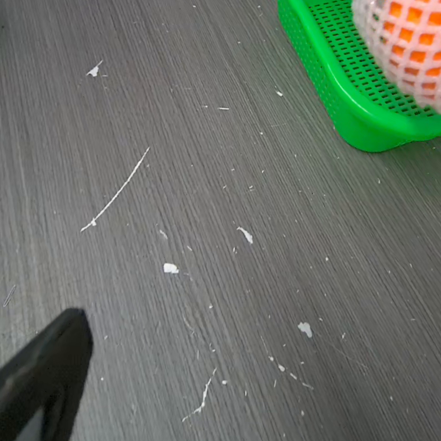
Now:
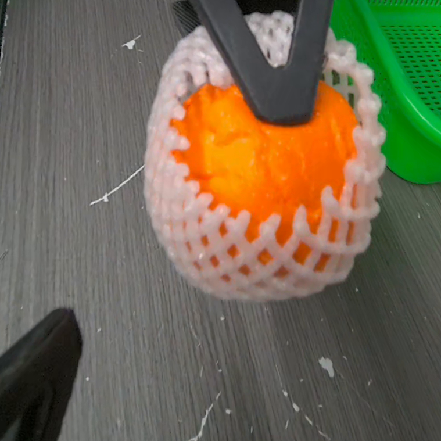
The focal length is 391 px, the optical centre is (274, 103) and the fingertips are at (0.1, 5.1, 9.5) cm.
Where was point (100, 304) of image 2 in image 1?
[103, 315]
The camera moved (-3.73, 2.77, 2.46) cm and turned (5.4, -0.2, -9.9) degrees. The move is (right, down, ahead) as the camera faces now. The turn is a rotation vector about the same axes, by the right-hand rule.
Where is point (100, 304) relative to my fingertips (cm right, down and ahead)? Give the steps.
Match in image 1: (103, 315)
Lens distortion: small, but non-square pixels can throw off triangulation
Depth ≈ 23.1 cm
Right of the camera ≈ -10.2 cm
Down from the camera ≈ 11.1 cm
From the fingertips = (right, down, depth) − fingertips = (-10.2, 11.1, 23.1) − (0.1, 5.1, 9.5) = (-10.3, 6.0, 13.6) cm
Between the fingers? no
